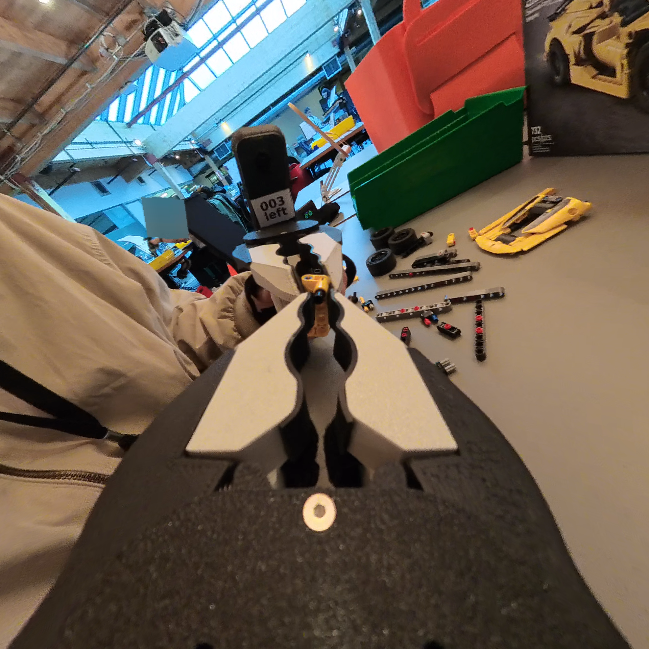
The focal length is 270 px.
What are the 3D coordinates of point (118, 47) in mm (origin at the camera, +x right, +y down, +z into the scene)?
(-2734, -3670, 3608)

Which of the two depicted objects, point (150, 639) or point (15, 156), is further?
point (15, 156)

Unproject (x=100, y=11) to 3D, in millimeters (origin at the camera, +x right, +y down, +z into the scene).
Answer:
(-2819, -3949, 3433)

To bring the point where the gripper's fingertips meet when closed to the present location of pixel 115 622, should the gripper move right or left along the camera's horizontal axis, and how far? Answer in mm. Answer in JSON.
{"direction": "left", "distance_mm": 29}

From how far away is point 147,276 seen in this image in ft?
1.30

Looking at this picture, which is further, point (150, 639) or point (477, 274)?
point (477, 274)

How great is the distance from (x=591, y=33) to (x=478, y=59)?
12.87 inches

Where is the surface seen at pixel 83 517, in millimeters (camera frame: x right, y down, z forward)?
(-202, 161, 228)

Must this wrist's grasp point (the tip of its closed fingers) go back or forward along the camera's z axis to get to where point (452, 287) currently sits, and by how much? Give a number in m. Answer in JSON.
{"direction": "forward", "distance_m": 0.161}

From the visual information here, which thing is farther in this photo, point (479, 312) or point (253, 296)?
point (253, 296)

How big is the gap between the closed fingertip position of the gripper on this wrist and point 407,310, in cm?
18.7

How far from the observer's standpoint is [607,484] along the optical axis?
0.14 meters

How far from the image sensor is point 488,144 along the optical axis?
0.44 m

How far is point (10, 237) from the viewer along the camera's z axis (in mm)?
275

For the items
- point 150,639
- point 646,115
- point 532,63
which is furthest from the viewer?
point 532,63

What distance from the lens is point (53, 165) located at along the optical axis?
4830mm

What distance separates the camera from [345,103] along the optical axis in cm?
332.6

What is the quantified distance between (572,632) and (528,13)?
584 millimetres

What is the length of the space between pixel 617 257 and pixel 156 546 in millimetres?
348

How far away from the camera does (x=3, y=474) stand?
213 mm

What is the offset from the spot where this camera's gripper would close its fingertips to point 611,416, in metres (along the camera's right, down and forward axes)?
(0.167, 0.069, 0.005)

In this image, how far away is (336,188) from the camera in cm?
109.5

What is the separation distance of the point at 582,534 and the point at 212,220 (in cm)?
151.4

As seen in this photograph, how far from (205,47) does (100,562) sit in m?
6.95

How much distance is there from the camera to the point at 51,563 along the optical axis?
0.20 metres

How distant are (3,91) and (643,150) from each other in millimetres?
6193

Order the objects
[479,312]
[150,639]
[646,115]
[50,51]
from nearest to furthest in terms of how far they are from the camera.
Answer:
[150,639]
[479,312]
[646,115]
[50,51]
